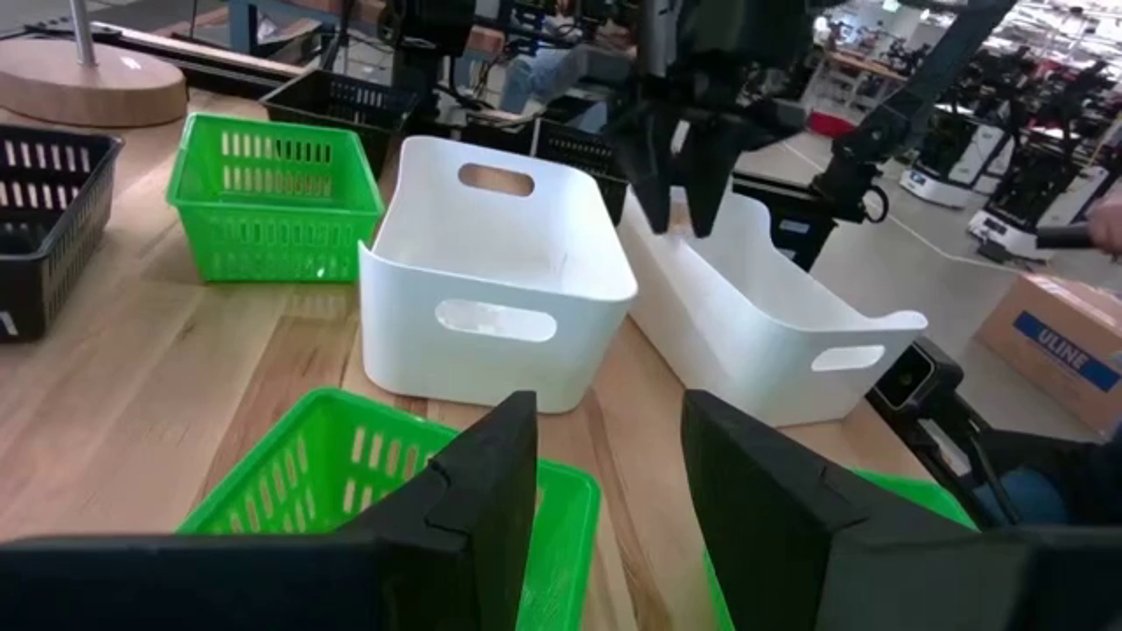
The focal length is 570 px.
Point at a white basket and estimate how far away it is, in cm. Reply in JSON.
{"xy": [461, 242], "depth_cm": 41.9}
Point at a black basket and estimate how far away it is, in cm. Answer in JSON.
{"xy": [56, 163], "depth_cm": 33.4}
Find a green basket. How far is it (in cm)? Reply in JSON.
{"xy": [347, 446], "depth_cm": 21.5}
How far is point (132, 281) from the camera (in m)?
0.318
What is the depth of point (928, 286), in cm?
310.6
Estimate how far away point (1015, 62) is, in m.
3.309
